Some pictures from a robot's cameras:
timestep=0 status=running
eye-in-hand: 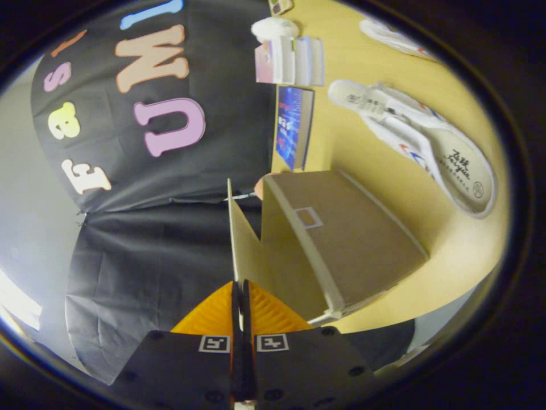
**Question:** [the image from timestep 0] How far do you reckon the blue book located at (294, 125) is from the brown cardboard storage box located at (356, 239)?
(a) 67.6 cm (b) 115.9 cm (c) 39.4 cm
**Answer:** c

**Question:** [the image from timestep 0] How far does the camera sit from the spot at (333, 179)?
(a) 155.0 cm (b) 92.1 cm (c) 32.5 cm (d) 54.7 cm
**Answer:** c

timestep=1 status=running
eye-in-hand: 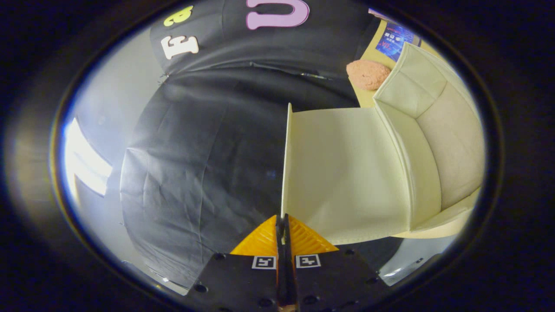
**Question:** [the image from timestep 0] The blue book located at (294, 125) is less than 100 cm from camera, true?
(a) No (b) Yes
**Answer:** b

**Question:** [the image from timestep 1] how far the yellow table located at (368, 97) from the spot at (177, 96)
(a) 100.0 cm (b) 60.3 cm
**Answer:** a

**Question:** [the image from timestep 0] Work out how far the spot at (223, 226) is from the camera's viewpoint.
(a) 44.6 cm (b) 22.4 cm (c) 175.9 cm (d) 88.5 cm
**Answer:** d

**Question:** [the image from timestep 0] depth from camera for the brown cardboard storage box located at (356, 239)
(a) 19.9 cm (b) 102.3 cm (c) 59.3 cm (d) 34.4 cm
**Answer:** a

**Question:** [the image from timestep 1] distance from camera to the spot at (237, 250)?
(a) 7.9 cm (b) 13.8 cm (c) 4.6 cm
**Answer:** a

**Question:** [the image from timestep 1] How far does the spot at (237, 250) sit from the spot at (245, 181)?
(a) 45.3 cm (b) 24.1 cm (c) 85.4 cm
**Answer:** a

